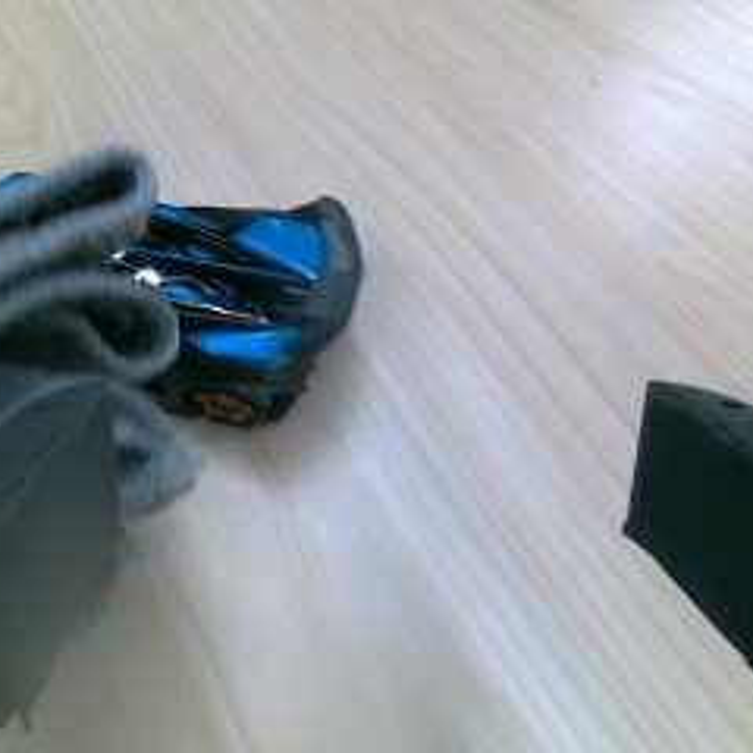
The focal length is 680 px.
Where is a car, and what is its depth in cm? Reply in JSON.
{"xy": [255, 271], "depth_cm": 20.1}
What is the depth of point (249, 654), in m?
0.173
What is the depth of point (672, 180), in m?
0.253
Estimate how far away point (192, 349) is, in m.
0.187
